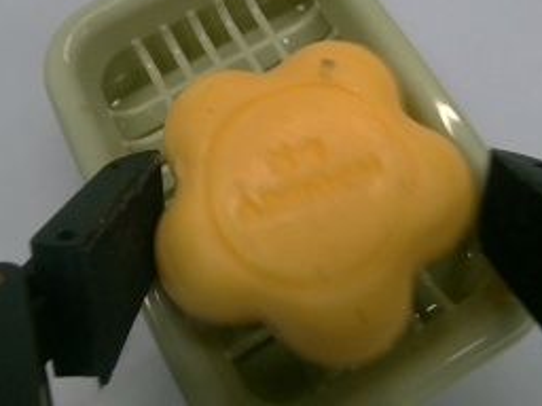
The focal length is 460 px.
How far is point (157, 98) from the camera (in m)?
0.130
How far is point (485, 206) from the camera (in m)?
0.088
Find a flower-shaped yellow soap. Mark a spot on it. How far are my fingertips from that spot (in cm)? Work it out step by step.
Where the fingertips would meet: pixel (314, 183), depth ≈ 11.4 cm
Flower-shaped yellow soap: pixel (322, 199), depth ≈ 7.4 cm
Ahead = object depth - fingertip depth = 7.4 - 11.4 = -4.0 cm
Right of the fingertips ≈ -0.2 cm
Down from the fingertips ≈ 0.0 cm
Straight-line distance = √(ahead² + right² + down²) = √((-4.0)² + (-0.2)² + 0.0²) = 4.0 cm
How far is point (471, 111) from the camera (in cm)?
14.1
